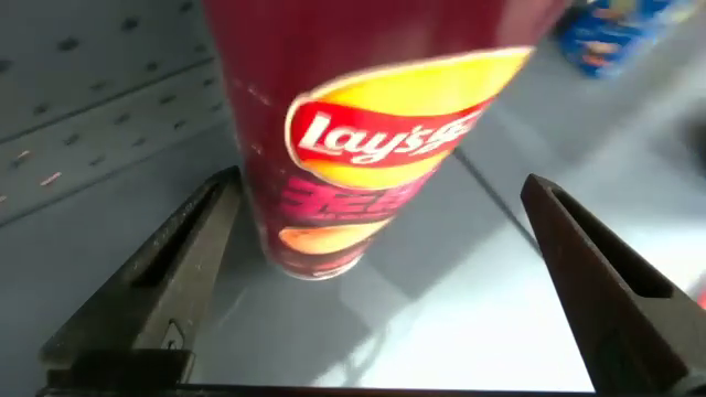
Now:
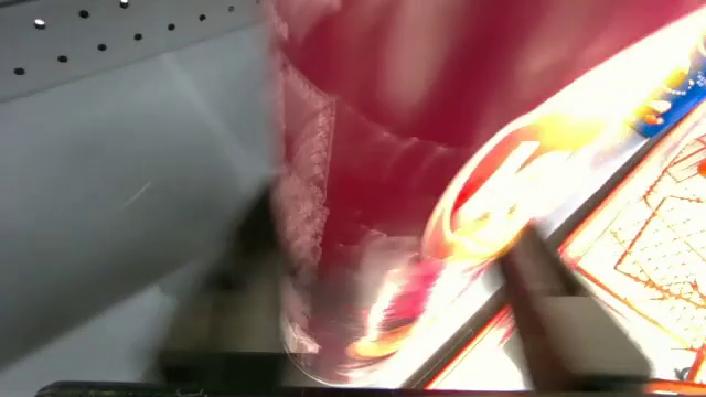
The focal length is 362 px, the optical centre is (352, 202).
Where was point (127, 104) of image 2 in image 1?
hidden
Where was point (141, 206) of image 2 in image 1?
[242, 333]
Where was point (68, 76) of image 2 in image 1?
[146, 160]
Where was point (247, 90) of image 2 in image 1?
hidden
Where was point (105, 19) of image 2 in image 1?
[188, 100]
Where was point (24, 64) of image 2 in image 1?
[103, 157]
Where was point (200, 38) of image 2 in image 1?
hidden
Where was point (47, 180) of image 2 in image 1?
hidden
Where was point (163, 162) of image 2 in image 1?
[259, 273]
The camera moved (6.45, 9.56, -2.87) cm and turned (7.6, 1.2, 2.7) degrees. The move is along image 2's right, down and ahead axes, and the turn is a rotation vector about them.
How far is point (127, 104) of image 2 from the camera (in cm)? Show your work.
In image 1: hidden, so can't triangulate
Depth ≈ 24.4 cm
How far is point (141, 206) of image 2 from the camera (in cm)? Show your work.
In image 1: (242, 333)
Lens distortion: small
Without the rotation = (242, 333) rotated by (-7.6, -1.2, -2.7) degrees = (235, 397)
Shift in y = 397 − 206 = 191 px
Pixels from centre = 397 − 202 = 195 px
Depth = (focal length × move down − pixels from centre × move ahead) ÷ shift = (362 × 9.56 − 195 × (-2.87)) ÷ 191 = (3460.72 − (-559.65)) ÷ 191 = 4020.37 ÷ 191 = 21.0 cm
